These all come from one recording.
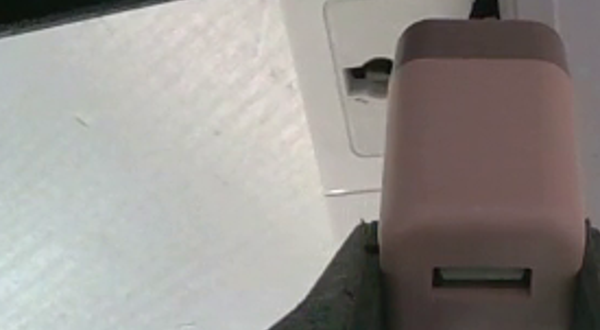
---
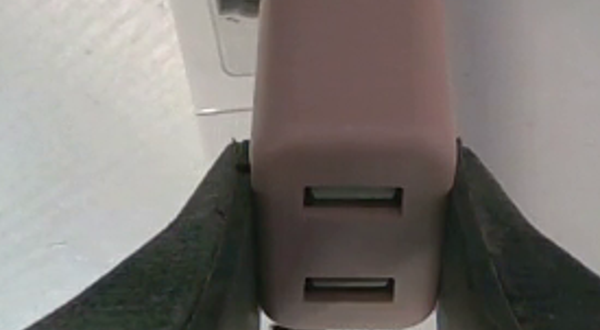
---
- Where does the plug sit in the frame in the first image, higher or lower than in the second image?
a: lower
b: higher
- a
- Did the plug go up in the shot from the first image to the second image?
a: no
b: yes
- b
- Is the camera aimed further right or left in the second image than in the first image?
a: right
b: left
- a
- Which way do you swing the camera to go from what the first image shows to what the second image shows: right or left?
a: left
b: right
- b
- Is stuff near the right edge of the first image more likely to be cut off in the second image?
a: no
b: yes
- a
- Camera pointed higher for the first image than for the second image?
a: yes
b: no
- a
